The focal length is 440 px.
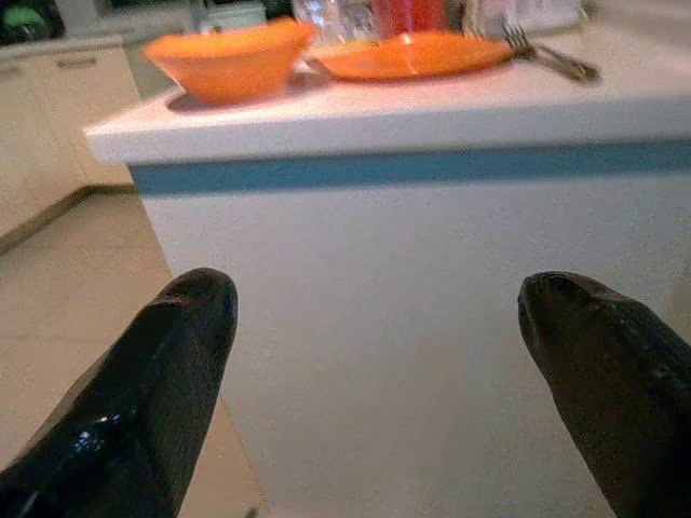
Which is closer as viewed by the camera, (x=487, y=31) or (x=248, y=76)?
(x=248, y=76)

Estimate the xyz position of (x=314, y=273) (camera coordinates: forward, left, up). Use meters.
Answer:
(0.491, 0.035, -0.023)

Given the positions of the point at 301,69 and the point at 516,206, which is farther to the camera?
the point at 301,69

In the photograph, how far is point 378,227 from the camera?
443mm

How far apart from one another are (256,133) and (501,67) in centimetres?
25.9

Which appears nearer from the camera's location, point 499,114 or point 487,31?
point 499,114

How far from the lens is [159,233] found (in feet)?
1.62

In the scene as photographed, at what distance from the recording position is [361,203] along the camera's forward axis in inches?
16.94

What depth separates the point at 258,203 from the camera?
17.67 inches

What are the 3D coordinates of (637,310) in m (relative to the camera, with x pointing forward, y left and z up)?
(0.074, -0.050, -0.010)

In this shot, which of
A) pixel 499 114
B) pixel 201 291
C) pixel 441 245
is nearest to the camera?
pixel 201 291

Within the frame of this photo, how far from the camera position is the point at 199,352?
0.255ft

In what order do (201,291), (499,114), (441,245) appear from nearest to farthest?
(201,291) < (499,114) < (441,245)

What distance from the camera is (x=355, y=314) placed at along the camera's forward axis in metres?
0.52

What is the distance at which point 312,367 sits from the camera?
23.01 inches

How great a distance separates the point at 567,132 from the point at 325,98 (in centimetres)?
21.3

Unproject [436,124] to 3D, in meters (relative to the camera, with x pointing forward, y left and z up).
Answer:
(0.365, -0.076, 0.108)

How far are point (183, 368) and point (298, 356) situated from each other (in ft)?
1.71

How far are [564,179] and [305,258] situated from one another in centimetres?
26.7

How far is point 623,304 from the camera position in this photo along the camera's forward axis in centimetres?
7.5

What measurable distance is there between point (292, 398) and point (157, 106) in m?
0.42

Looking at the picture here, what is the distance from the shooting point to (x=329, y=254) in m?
0.47

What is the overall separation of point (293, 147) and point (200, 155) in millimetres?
93
